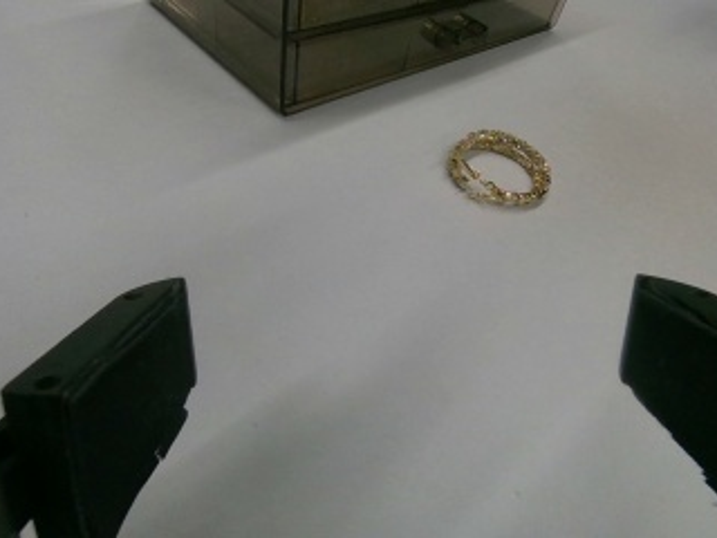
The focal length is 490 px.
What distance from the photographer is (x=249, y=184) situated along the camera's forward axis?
7.58 inches

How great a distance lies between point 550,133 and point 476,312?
5.28 inches

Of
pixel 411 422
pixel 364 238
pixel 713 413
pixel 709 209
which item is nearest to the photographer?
pixel 713 413

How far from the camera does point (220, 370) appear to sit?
140mm

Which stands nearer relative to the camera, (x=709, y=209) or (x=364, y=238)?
(x=364, y=238)

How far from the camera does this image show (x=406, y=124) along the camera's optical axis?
237mm

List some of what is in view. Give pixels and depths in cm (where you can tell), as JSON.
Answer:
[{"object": "box", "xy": [352, 39], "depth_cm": 22.1}, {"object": "bracelet", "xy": [498, 169]}]

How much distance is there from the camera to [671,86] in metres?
0.314

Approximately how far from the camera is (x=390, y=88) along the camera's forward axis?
25.6 centimetres

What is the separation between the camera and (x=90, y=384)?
0.062 meters

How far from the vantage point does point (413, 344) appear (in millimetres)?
157

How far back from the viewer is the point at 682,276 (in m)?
0.197

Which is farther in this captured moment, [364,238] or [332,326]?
[364,238]

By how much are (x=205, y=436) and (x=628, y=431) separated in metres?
0.125

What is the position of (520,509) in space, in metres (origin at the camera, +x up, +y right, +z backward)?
(-0.064, 0.043, -0.128)

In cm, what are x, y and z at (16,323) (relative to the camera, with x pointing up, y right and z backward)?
(-1.6, -9.9, -14.0)

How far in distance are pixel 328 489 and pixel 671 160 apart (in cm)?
24.4

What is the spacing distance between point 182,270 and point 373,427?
80 millimetres
